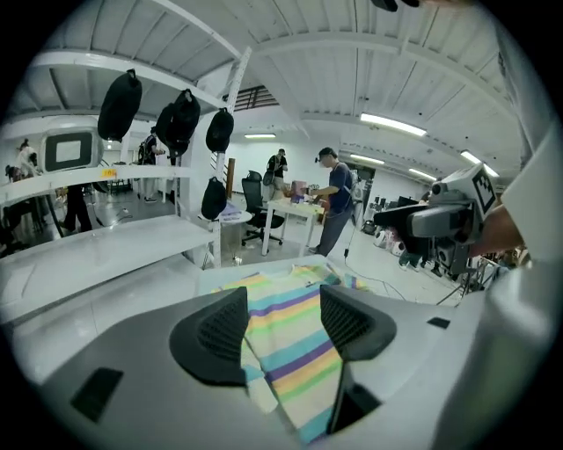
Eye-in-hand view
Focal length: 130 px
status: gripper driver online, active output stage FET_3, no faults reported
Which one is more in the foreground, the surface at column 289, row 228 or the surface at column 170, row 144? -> surface at column 170, row 144
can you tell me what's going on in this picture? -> a gripper's black fingers are over a striped garment on a white surface, in a big white workshop with people standing around tables and shelves in the background.
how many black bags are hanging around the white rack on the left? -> there are four black bags hanging there.
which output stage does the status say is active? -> the active output stage is FET_3.
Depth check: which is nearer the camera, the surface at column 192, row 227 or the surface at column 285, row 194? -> surface at column 192, row 227
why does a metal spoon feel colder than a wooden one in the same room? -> metal conducts heat away from your hand faster than wood does, so it feels colder even at the same temperature.
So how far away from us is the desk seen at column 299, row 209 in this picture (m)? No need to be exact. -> 1.5
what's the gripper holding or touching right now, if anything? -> it looks like the fingers are at a striped piece of clothing, though i can't tell if they're actually gripping it.
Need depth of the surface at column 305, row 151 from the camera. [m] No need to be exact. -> 4.0
